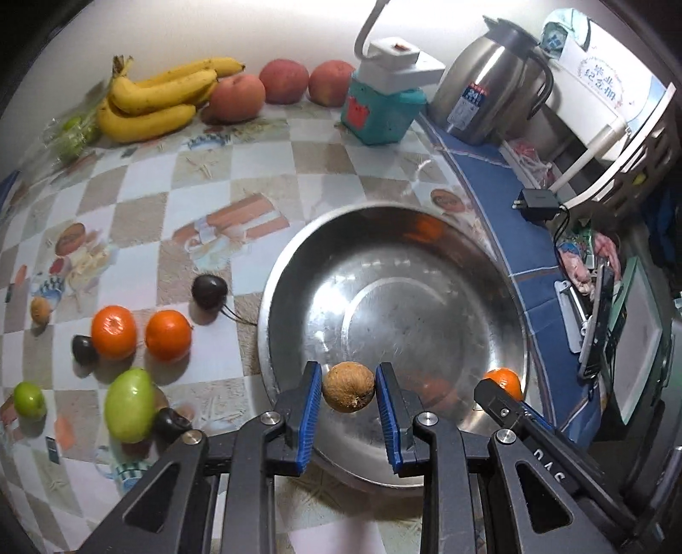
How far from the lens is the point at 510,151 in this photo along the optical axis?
0.432 meters

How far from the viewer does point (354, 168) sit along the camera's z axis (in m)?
0.263

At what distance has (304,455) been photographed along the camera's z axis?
68mm

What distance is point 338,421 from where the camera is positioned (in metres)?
0.171

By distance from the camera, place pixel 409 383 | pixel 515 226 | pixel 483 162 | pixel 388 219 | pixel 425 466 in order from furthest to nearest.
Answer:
pixel 483 162 → pixel 515 226 → pixel 388 219 → pixel 409 383 → pixel 425 466

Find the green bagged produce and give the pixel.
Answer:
(73, 134)

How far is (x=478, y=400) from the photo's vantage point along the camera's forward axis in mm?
147

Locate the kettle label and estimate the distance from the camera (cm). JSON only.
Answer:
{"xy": [468, 102], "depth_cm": 30.7}

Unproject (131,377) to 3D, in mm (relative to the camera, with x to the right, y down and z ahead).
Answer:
(-137, 50, 120)

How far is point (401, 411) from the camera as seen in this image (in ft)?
0.266

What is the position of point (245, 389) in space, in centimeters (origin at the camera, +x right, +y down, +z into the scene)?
(-6.9, 6.1, 16.4)

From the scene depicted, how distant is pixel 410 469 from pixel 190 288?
0.619 ft

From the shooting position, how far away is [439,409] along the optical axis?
0.193 meters

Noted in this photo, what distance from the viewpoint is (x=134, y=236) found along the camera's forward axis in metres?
0.175

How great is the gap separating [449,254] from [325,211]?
0.125 m

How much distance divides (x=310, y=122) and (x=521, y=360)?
1.194 feet

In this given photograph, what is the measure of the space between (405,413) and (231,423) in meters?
0.130

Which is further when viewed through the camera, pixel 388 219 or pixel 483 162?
pixel 483 162

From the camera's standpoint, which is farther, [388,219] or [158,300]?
[388,219]
